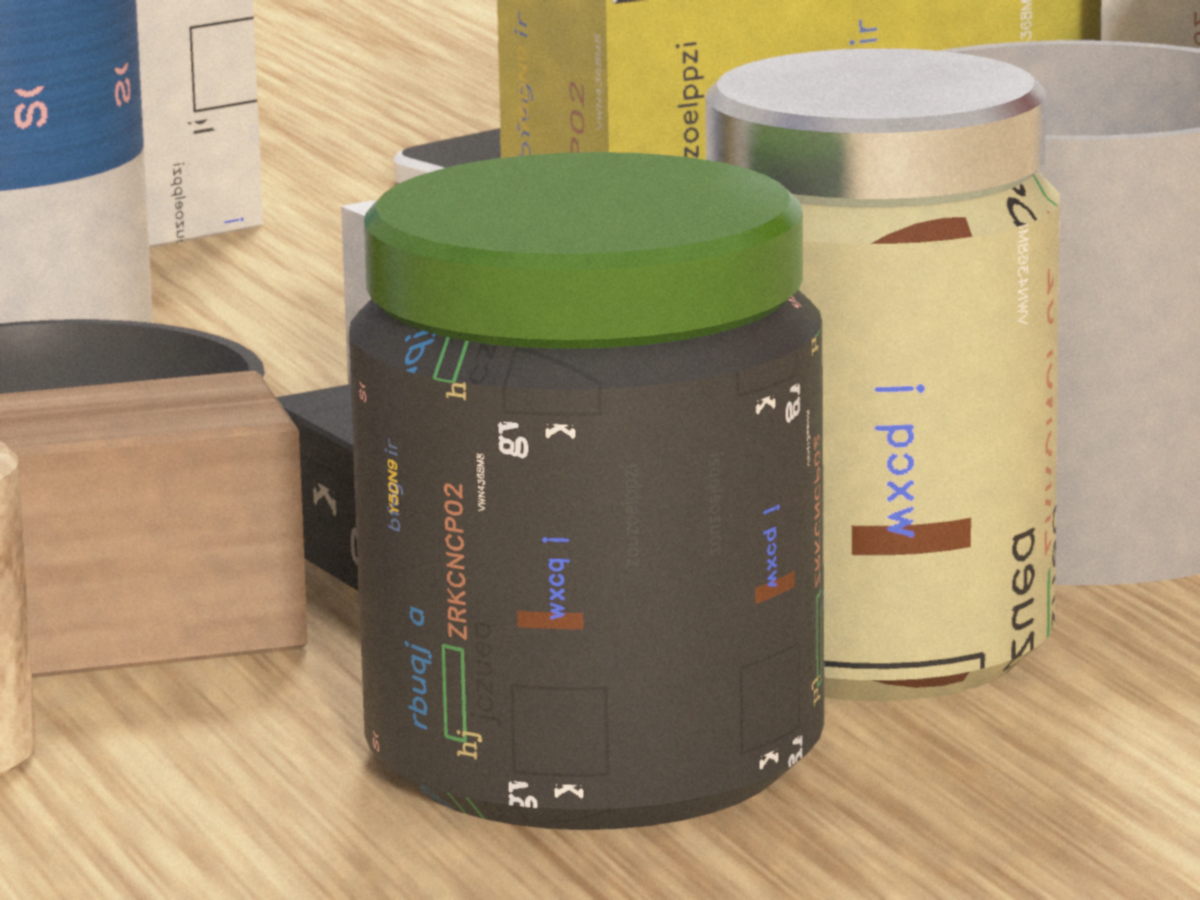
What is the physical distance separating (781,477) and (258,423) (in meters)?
0.118

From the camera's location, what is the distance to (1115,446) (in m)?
0.795

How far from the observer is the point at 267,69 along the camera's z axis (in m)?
1.235

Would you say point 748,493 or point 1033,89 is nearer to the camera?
point 748,493

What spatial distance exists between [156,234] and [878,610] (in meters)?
0.356

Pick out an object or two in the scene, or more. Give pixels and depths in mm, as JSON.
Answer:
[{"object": "jar", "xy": [589, 488], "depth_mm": 672}]

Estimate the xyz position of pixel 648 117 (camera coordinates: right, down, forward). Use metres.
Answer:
(0.011, -0.073, 0.964)

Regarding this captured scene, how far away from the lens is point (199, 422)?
0.767 m

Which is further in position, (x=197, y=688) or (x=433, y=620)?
(x=197, y=688)

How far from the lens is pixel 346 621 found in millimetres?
792

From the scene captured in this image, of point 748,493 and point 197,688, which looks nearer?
point 748,493

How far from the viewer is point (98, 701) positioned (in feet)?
2.478

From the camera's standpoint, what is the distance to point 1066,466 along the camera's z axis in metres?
0.796

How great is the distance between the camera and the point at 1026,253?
730 mm

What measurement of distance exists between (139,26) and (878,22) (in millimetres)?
178

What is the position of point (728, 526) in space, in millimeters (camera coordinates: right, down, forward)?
(20, 12, 681)

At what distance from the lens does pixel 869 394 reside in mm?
726

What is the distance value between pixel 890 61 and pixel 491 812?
15.4cm
